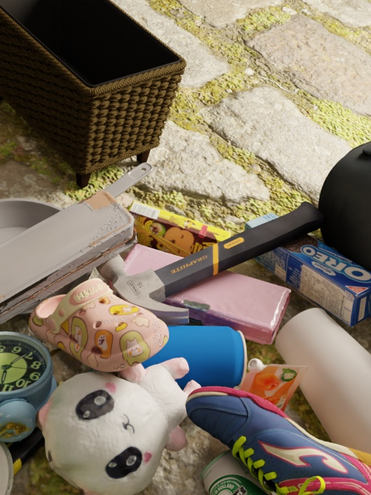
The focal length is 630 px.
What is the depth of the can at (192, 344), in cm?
76.2
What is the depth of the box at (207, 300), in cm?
84.6
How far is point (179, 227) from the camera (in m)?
0.90
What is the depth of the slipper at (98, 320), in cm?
69.9
